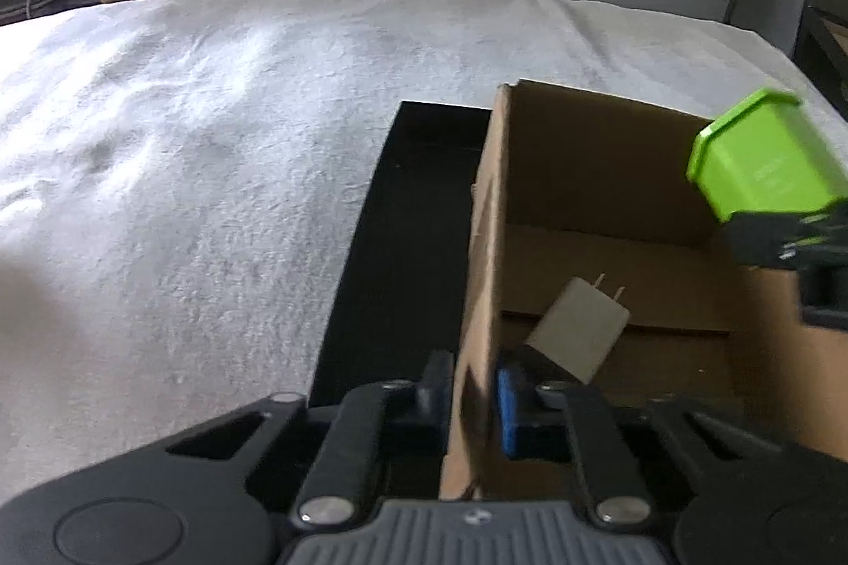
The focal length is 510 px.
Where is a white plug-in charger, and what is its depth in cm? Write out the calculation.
Pixel: (577, 333)
Endpoints: (555, 302), (614, 343)
Size in pixels = √((614 - 555)² + (343 - 302)²) = 72 px
Physical size ≈ 3.3 cm
Distance = focal length × physical size / size in pixels = 510 × 3.3 / 72 = 23.4 cm
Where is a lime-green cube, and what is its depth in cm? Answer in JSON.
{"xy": [762, 157], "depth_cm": 14.0}
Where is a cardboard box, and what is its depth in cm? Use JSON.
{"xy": [581, 188], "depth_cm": 26.4}
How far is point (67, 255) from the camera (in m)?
0.242
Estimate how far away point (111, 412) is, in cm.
18.3
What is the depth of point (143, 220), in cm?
26.8
